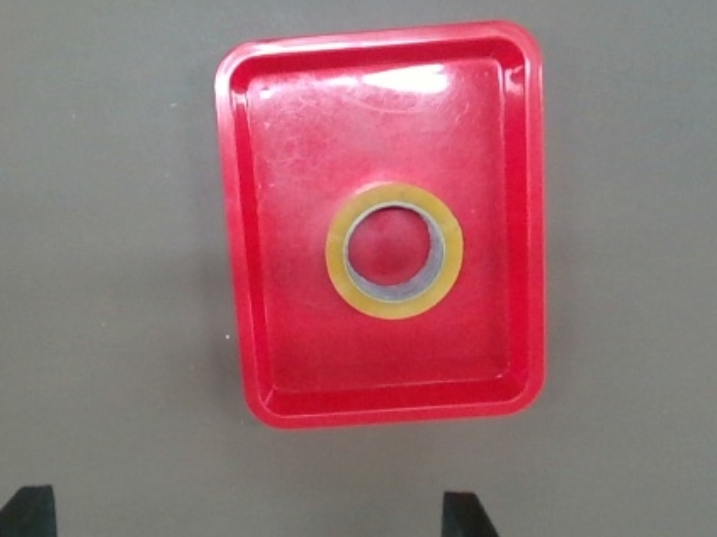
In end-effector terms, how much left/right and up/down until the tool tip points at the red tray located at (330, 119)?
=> Just 4.2cm right and 13.9cm up.
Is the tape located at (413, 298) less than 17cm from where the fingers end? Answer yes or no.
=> no
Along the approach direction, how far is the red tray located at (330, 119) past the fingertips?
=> That'd be 41.8cm.
